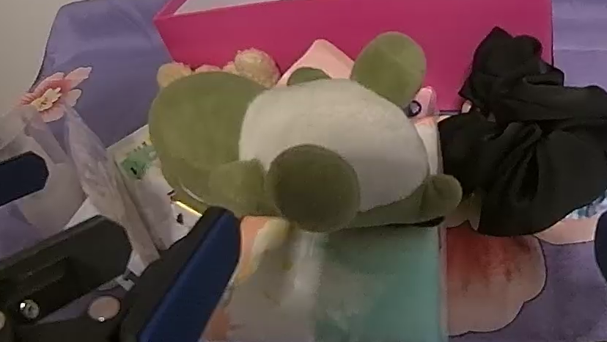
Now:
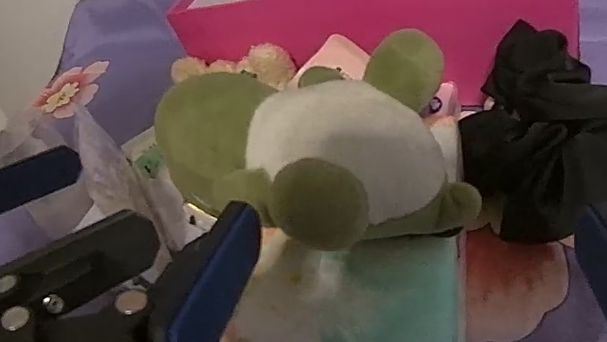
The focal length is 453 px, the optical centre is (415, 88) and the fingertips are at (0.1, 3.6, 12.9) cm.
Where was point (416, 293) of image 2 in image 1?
[401, 279]
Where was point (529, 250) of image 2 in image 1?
[506, 243]
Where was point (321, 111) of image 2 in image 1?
[312, 106]
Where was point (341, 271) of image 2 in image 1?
[330, 259]
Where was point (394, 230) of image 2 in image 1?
[380, 218]
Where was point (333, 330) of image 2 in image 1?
[324, 314]
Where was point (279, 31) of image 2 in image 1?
[262, 38]
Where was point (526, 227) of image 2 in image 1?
[503, 222]
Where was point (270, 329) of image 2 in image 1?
[263, 315]
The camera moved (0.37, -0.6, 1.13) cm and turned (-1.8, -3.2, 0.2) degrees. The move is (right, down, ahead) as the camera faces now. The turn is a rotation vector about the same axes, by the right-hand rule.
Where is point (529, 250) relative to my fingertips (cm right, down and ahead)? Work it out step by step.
In image 1: (506, 243)
Lens distortion: too large to triangulate
Depth by eye ≈ 19.9 cm
Right of the camera ≈ 5.4 cm
Down from the camera ≈ 7.7 cm
Offset = (right, down, depth) - fingertips = (5.4, 7.7, 19.9) - (0.1, 3.6, 12.9) = (5.3, 4.1, 7.0) cm
Between the fingers? no
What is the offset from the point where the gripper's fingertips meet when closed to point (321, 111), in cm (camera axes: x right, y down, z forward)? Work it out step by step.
In image 1: (312, 106)
Lens distortion: small
Without the rotation = (312, 106) rotated by (1.8, 3.2, -0.2) degrees = (338, 92)
Disparity in y = 92 - 111 = -19 px
Pixels from centre = 92 - 88 = 4 px
Depth = (focal length · move down - pixels from centre · move ahead) / disparity = (453 · (-0.6) - 4 · 1.13) / (-19) = (-271.8 - 4.52) / (-19) = -276.32 / (-19) = 14.5 cm
Right of the camera = (x - centre x) · depth / focal length = (321 - 415) · 14.5 / 453 = -3.0 cm
Down from the camera = (y - centre y) · depth / focal length = (111 - 88) · 14.5 / 453 = 0.7 cm
Offset = (right, down, depth) - fingertips = (-3.0, 0.7, 14.5) - (0.1, 3.6, 12.9) = (-3.1, -2.9, 1.6) cm
Between the fingers? no
